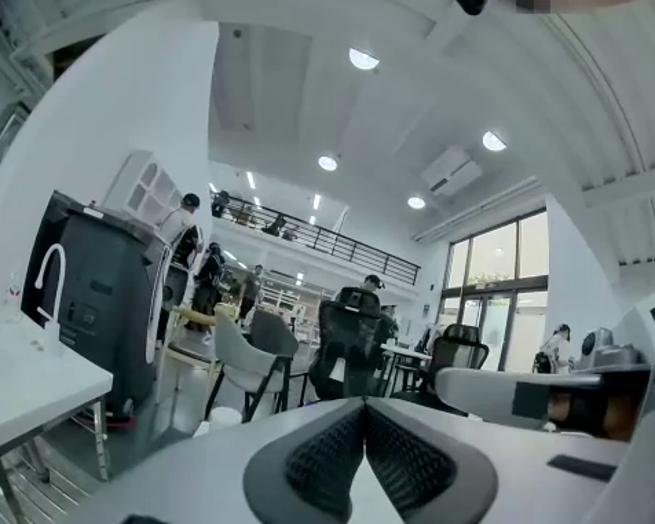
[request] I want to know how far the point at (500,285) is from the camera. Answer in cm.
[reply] 371.0 centimetres.
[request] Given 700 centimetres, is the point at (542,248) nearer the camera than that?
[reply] Yes.
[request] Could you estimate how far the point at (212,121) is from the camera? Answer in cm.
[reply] 588.4 centimetres.
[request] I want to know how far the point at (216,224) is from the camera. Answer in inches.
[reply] 240.6 inches.
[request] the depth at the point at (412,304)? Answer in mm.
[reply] 6151 millimetres.
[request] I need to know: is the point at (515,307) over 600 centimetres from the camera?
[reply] No.
